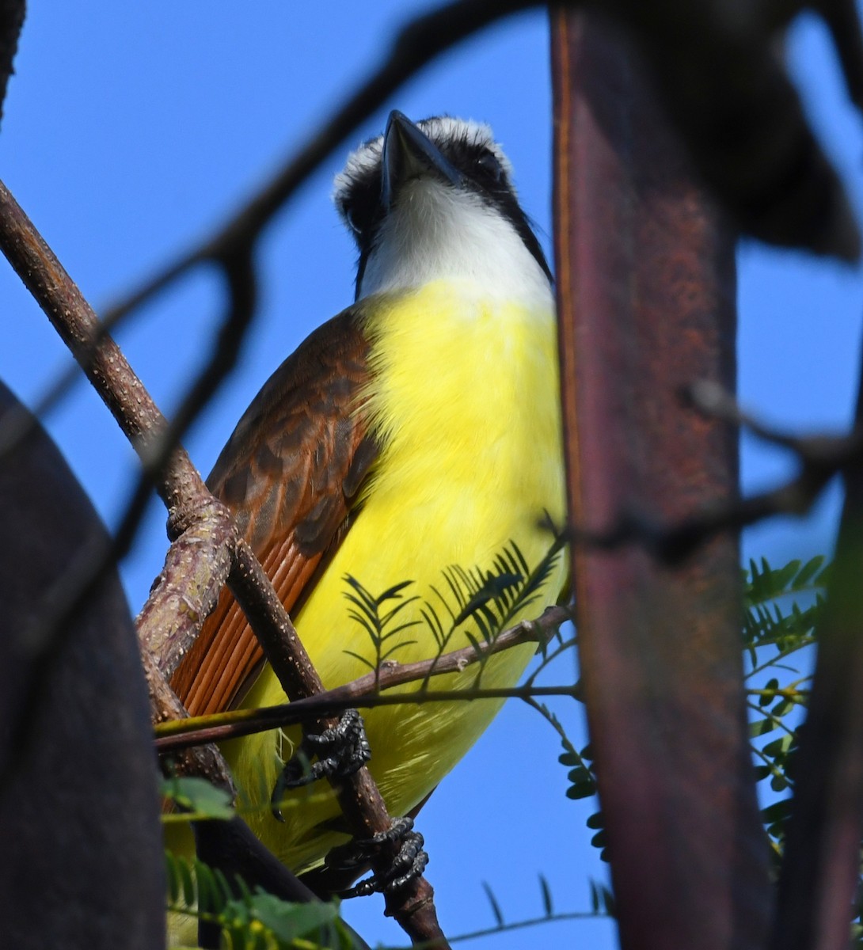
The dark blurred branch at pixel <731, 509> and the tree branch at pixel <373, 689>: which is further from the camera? tree branch
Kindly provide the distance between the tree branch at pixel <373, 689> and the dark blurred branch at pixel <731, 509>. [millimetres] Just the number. 161
